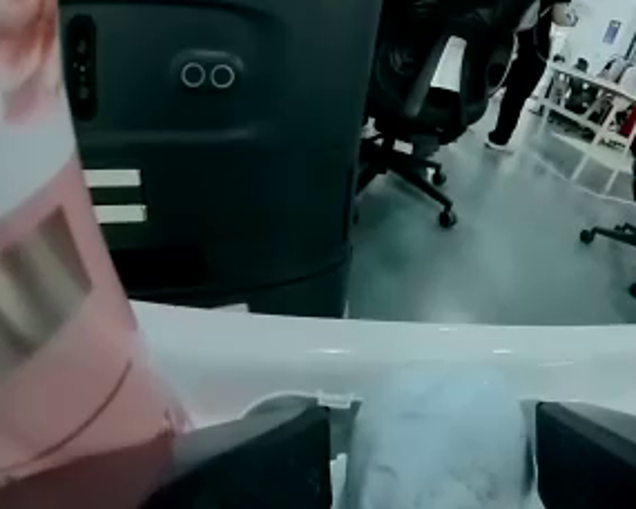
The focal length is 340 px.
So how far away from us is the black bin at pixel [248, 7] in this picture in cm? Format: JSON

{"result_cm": 25.9}

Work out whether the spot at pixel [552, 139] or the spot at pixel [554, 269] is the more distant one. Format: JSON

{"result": "spot at pixel [552, 139]"}

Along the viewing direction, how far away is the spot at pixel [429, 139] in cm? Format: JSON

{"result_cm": 104.9}

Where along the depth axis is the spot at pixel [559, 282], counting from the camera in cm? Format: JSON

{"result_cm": 98.6}

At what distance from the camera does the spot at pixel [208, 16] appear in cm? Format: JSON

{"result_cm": 25.8}

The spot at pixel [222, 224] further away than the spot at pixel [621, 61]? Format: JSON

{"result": false}

